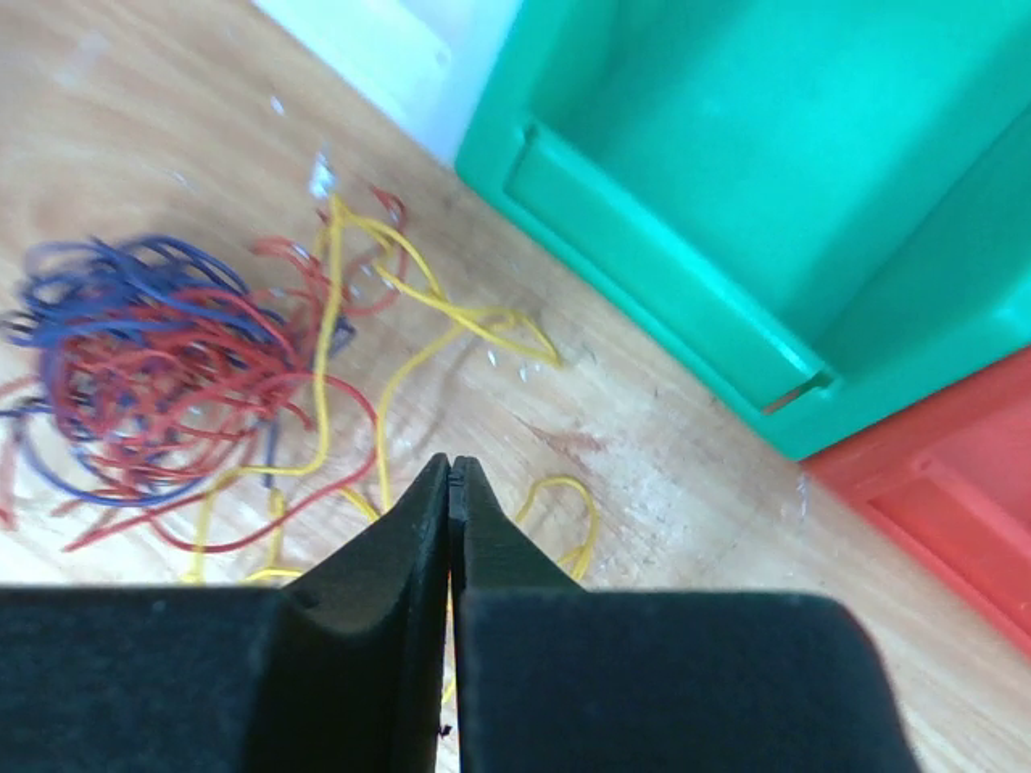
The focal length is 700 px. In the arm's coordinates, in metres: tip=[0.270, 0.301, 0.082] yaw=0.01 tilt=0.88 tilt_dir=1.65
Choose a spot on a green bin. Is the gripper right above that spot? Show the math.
Green bin: pixel (843, 181)
Going straight down, the gripper lands at: (484, 447)
Error right in the picture ≈ 0.108 m
Error up in the picture ≈ 0.080 m
Picture right, in the arm's axes = (cos(yaw), sin(yaw)) = (cos(0.01), sin(0.01)) = (1.000, 0.010)
Picture up, in the arm's axes = (-sin(yaw), cos(yaw)) = (-0.010, 1.000)
Move = error right × picture right + error up × picture up = 0.108 × (1.000, 0.010) + 0.080 × (-0.010, 1.000) = (0.107, 0.081) m
Target = tip + move = (0.270, 0.301) + (0.107, 0.081) = (0.377, 0.382) m
Distance to move = √(0.107² + 0.081²) = 0.134 m
Lined up (within 0.02 m)? 0.134 ≥ 0.02, so no
